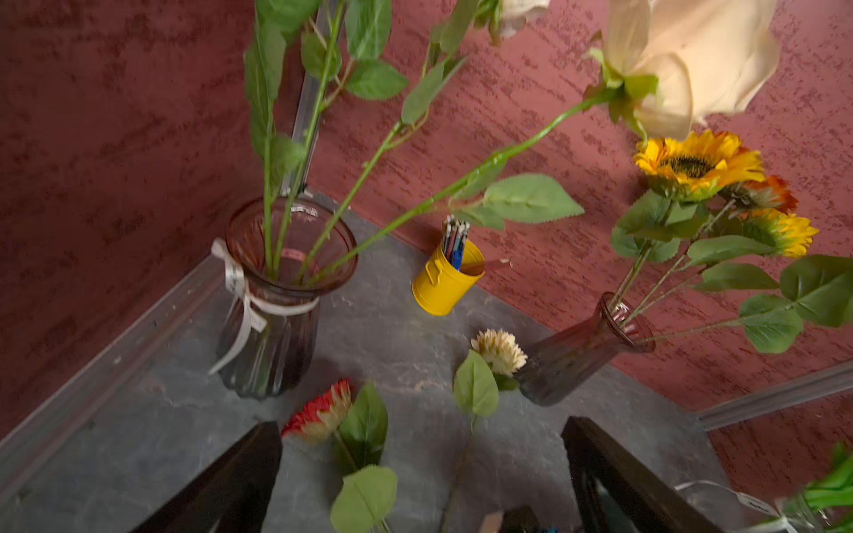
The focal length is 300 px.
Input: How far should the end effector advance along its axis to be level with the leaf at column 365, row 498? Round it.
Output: About 11 cm.
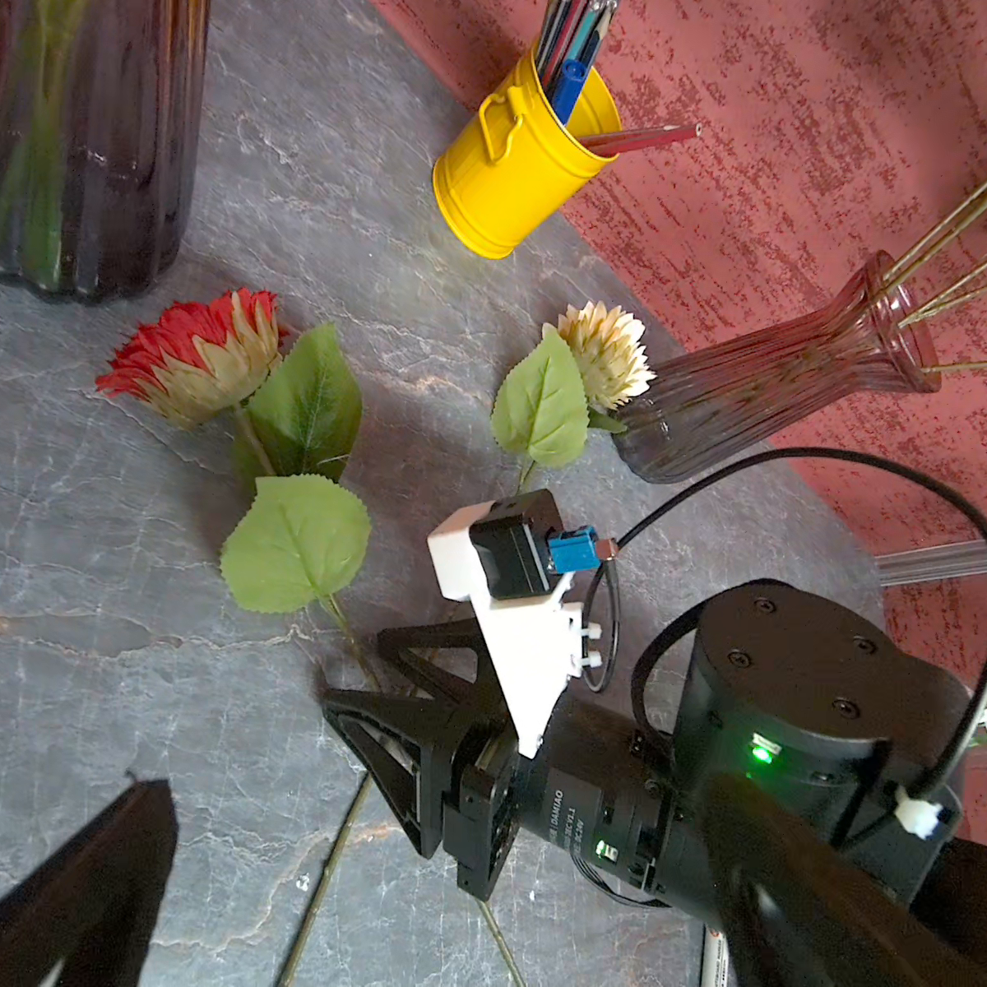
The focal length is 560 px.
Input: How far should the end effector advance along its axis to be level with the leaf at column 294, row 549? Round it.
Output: About 15 cm.
